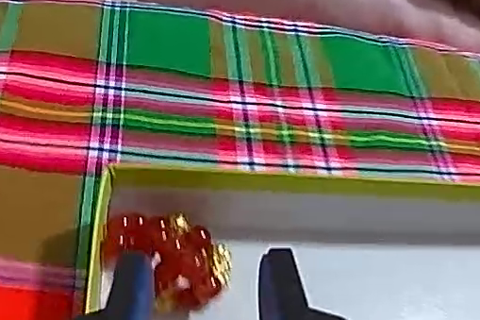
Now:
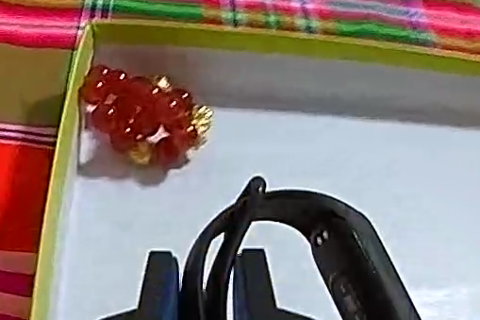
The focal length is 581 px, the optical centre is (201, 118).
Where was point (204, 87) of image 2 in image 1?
[222, 223]
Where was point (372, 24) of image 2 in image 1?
[385, 133]
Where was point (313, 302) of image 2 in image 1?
out of view
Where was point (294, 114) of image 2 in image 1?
[311, 247]
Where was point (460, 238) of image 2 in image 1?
out of view
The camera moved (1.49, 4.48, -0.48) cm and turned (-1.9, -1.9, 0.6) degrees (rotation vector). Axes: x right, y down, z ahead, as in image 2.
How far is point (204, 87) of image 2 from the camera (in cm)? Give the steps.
In image 1: (222, 223)
Lens distortion: small
Corrected for the turn = (222, 223) rotated by (1.9, 1.9, -0.6) degrees = (242, 203)
Disparity in y = 203 − 87 = 116 px
Pixels from centre = 203 − 118 = 85 px
Depth = (focal length × move down − pixels from centre × move ahead) ÷ disparity = (581 × 4.48 − 85 × (-0.48)) ÷ 116 = (2602.88 − (-40.8)) ÷ 116 = 2643.68 ÷ 116 = 22.8 cm
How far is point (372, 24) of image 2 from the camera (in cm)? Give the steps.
In image 1: (385, 133)
Lens distortion: too large to triangulate
Depth by eye ≈ 28.2 cm
